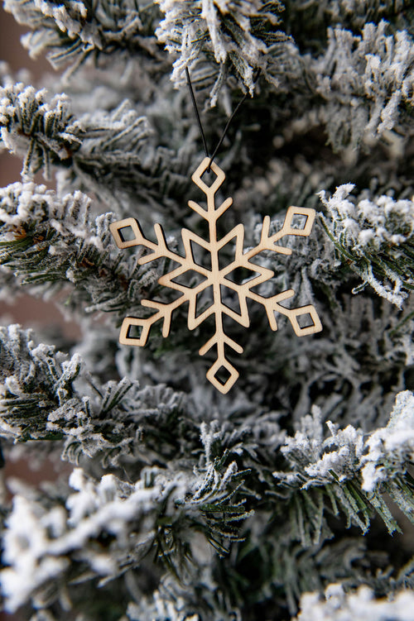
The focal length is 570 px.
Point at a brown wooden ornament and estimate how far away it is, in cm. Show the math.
Location: (215, 276)
Endpoints: (126, 218), (306, 334)
Span in the image = √((306 - 126)² + (334 - 218)²) = 214 px
True span ≈ 8.0 cm
Depth = focal length × true span / span in the image = 570 × 8.0 / 214 = 21.3 cm
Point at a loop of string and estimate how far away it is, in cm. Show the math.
Location: (228, 121)
Endpoints: (207, 171), (257, 69)
Span in the image = √((257 - 207)² + (171 - 69)²) = 114 px
True span ≈ 4.3 cm
Depth = focal length × true span / span in the image = 570 × 4.3 / 114 = 21.5 cm
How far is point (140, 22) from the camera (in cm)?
23.3
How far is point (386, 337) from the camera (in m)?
0.237
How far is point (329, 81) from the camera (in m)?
0.225
